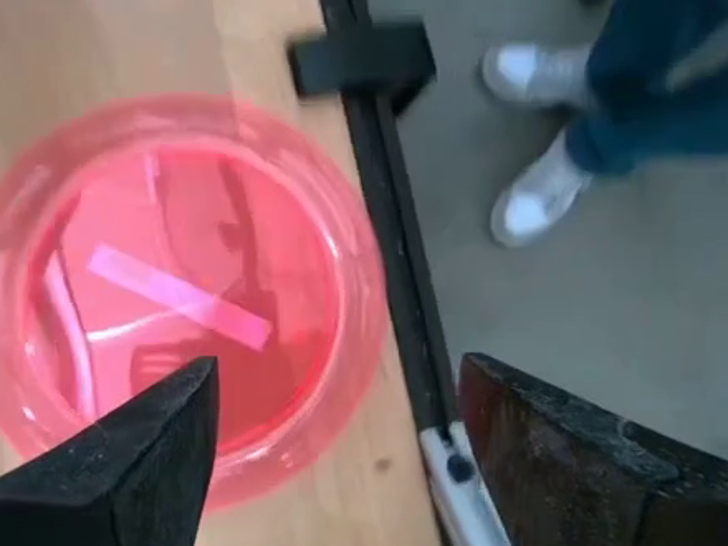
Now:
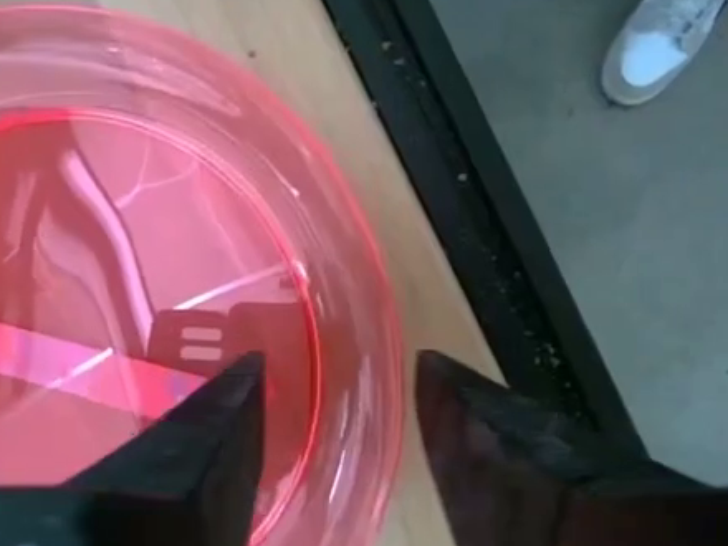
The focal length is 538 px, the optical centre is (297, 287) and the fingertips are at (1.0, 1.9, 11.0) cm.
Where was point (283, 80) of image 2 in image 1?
[327, 154]
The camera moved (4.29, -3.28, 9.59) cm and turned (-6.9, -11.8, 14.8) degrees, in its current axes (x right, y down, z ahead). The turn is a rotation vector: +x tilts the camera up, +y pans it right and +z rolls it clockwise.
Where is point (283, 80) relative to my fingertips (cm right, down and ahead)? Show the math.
In image 1: (327, 154)
Lens distortion: small
With the camera's turn undone = (327, 154) rotated by (6.9, 11.8, -14.8) degrees = (397, 60)
Parallax in x = 397 - 283 = 114 px
Pixels from centre = 397 - 297 = 100 px
Depth = (focal length × move right - pixels from centre × move ahead) / parallax = (538 × 4.29 - 100 × 9.59) / 114 = (2308.02 - 959) / 114 = 1349.02 / 114 = 11.8 cm
Right of the camera = (x - centre x) × depth / focal length = (283 - 297) × 11.8 / 538 = -0.3 cm
Down from the camera = (y - centre y) × depth / focal length = (80 - 287) × 11.8 / 538 = -4.5 cm
Offset = (right, down, depth) - fingertips = (-0.3, -4.5, 11.8) - (1.0, 1.9, 11.0) = (-1.3, -6.4, 0.8) cm
If I closed now, would that point be between the fingertips? no
